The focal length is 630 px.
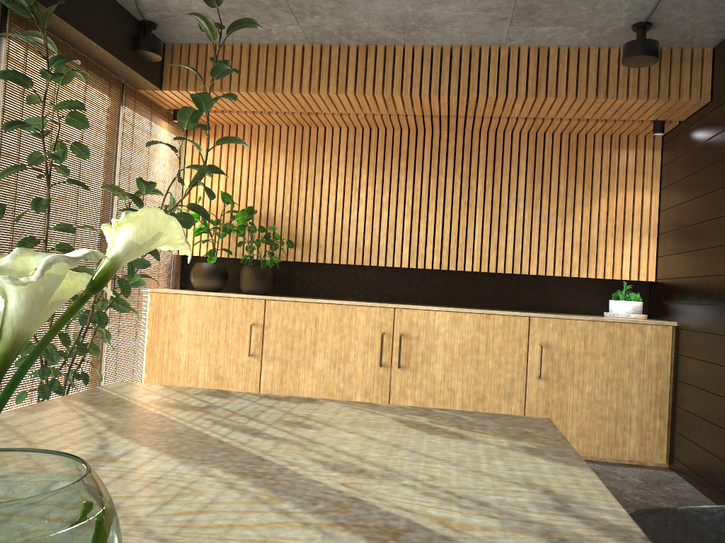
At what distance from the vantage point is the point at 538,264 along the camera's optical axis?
20.6ft

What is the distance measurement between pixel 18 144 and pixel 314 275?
324 cm

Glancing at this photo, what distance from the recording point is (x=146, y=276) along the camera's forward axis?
15.5ft

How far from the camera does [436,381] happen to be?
226 inches

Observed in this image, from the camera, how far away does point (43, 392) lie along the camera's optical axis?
161 inches

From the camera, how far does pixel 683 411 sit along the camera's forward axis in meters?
5.22

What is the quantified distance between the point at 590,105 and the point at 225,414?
4384 millimetres

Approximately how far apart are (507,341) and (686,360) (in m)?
1.46

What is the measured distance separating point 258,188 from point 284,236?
0.59 meters

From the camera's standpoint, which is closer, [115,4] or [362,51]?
[115,4]

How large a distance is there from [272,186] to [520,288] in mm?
2798

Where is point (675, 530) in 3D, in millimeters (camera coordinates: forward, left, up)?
(1681, -837, -695)

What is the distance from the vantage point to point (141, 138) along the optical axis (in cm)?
582

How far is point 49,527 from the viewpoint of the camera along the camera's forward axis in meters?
0.61

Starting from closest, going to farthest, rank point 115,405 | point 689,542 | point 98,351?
point 689,542 → point 115,405 → point 98,351

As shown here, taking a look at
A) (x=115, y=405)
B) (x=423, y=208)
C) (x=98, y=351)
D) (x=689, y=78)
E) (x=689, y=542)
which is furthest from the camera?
(x=423, y=208)

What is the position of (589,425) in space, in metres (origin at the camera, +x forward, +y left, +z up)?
(5.55, -2.01, -1.36)

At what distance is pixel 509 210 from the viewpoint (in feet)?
20.7

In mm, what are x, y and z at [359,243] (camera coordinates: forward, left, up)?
(6493, 33, 289)

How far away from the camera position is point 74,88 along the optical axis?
15.7 ft

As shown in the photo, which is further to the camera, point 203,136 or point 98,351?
point 203,136

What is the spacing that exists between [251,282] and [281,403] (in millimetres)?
3788

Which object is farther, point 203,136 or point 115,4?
point 203,136
